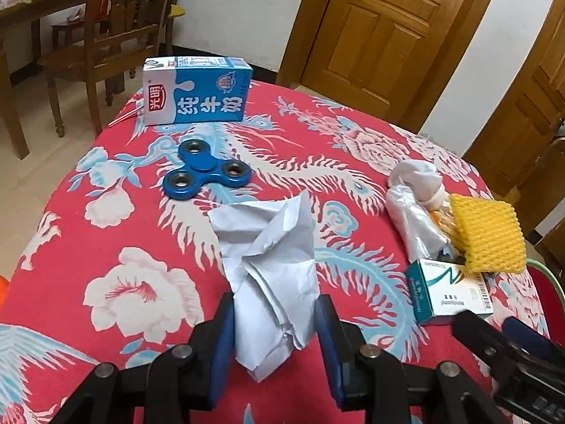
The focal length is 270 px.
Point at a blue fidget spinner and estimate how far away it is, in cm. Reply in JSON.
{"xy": [206, 171], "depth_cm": 20.2}
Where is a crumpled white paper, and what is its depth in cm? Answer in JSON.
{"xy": [270, 267], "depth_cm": 11.6}
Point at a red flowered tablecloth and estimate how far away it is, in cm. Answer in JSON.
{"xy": [143, 248], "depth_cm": 15.9}
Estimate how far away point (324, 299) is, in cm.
11.2
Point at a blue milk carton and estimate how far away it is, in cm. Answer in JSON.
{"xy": [195, 88], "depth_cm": 22.5}
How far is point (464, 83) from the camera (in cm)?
112.1
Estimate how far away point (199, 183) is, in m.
0.194
